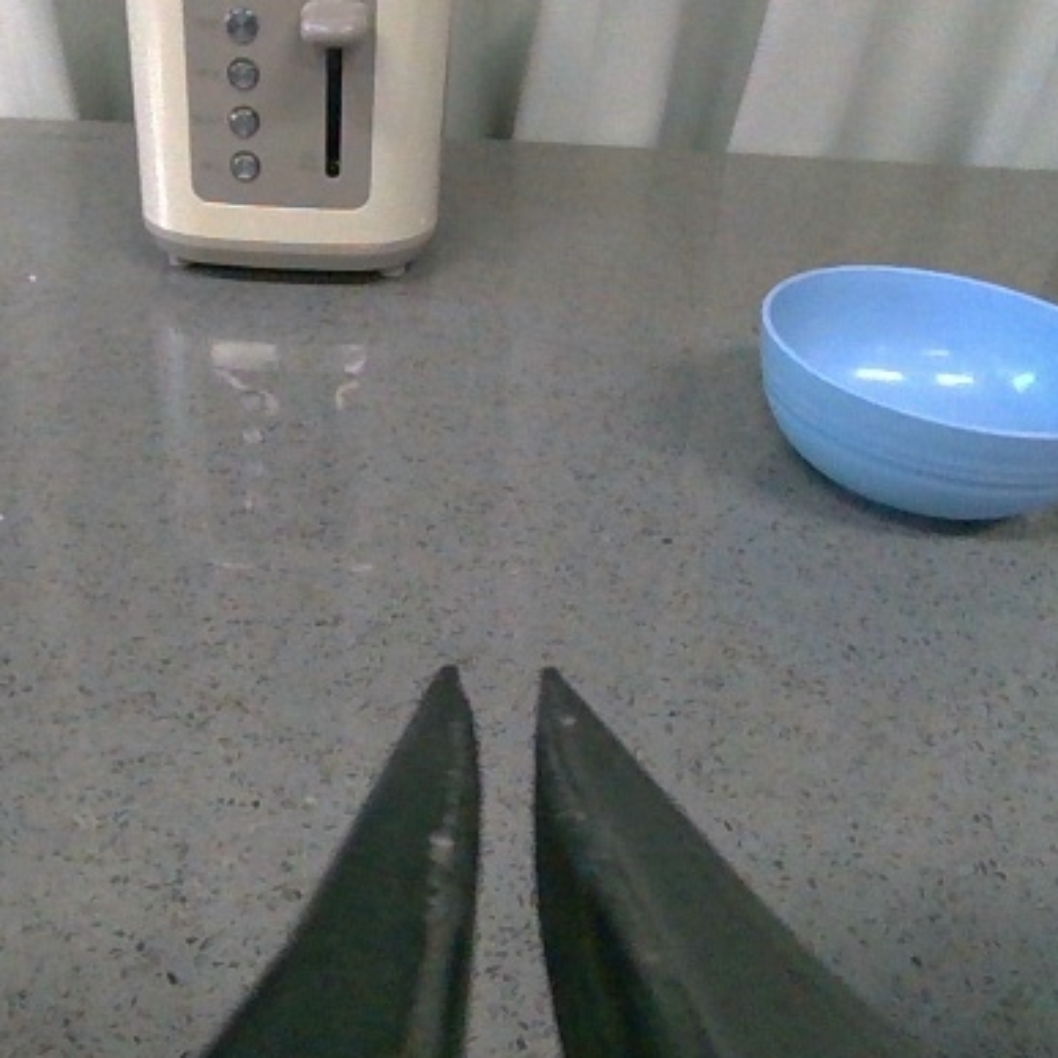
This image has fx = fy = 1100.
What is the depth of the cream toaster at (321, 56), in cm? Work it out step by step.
Actual span ≈ 14.0 cm
Opposite edges: (133, 51), (445, 60)
Apparent span = √((445 − 133)² + (60 − 51)²) = 312 px
Depth = focal length × actual span / apparent span = 1100 × 14.0 / 312 = 49.4 cm
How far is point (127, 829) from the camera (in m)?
0.262
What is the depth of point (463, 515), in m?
0.383
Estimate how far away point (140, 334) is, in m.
0.498
